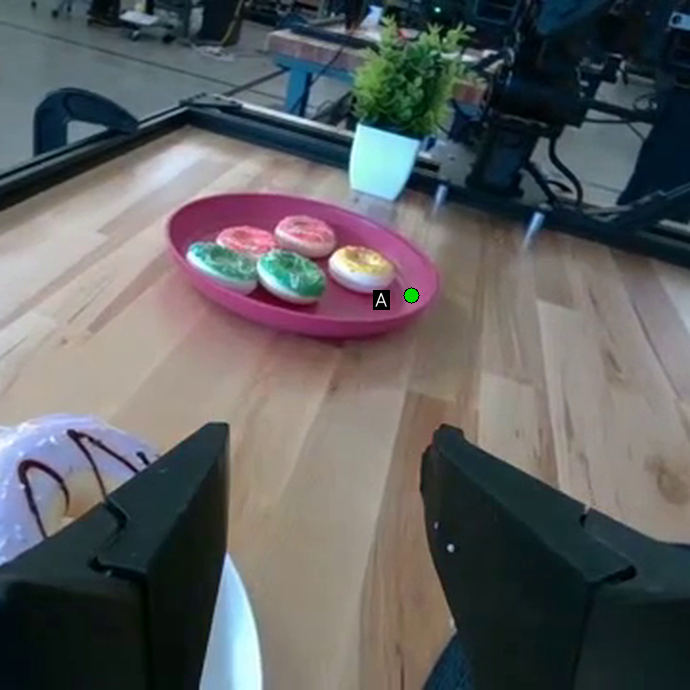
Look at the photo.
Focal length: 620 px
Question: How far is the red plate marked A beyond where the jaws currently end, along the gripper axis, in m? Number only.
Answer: 0.34

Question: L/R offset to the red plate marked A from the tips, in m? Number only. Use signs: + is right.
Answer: 0.08

